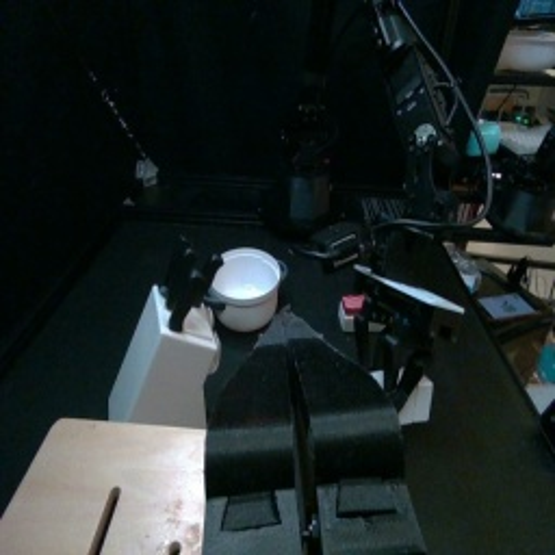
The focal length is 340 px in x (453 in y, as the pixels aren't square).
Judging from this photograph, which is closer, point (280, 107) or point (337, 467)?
point (337, 467)

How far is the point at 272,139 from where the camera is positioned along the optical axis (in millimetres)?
947

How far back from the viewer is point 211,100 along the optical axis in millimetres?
917

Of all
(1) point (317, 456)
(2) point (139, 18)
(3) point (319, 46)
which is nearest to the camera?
(1) point (317, 456)

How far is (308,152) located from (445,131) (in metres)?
0.33

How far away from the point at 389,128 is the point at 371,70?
0.13 m

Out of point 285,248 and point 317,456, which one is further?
point 285,248

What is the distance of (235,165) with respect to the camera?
987 mm

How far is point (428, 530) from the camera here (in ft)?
1.23

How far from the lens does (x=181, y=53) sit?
2.886 ft

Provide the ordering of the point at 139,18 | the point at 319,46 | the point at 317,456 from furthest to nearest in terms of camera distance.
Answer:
the point at 139,18 → the point at 319,46 → the point at 317,456

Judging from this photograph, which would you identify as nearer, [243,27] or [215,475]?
[215,475]

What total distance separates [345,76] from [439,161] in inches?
21.19

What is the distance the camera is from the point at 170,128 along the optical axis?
0.95 m

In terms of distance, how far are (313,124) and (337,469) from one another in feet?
2.32

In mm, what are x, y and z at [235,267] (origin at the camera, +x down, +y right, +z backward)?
(-17, -80, -631)

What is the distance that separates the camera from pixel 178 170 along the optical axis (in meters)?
1.00

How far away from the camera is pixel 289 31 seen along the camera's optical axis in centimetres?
83.9

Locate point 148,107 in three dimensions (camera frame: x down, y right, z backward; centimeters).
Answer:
(-35.8, -35.9, -93.3)

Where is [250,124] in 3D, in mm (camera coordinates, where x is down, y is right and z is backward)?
(-321, -78, -935)

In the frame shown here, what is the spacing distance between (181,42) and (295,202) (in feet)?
1.48

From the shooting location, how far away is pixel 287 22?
0.83 metres

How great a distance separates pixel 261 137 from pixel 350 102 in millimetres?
250
